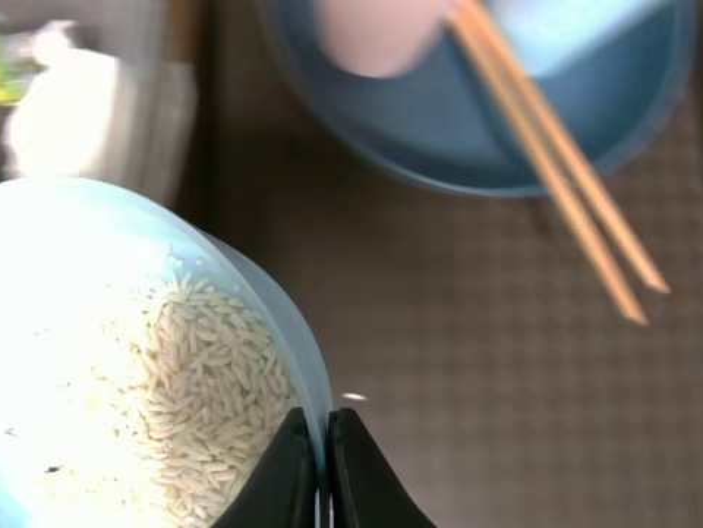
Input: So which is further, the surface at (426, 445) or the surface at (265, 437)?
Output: The surface at (426, 445) is more distant.
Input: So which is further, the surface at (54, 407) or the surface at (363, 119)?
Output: The surface at (363, 119) is more distant.
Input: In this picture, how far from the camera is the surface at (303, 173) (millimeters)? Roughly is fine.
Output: Approximately 249 millimeters.
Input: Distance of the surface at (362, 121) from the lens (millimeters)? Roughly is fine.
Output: Around 250 millimeters.
